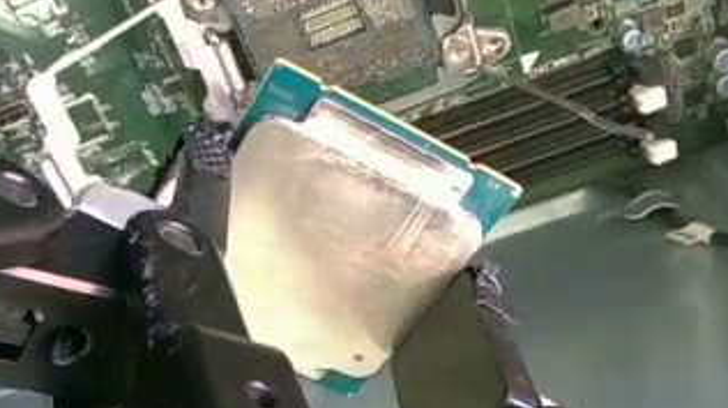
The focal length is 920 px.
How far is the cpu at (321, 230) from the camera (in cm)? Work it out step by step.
Actual size ≈ 3.9 cm
Edge pixels: (229, 180), (434, 291)
Size in the image = sqrt((434 - 229)^2 + (291 - 180)^2) = 233 px
Depth = focal length * actual size / size in the image = 920 * 3.9 / 233 = 15.4 cm
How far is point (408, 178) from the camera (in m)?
0.14
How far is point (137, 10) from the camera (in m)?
0.29
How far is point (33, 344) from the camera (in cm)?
10.4
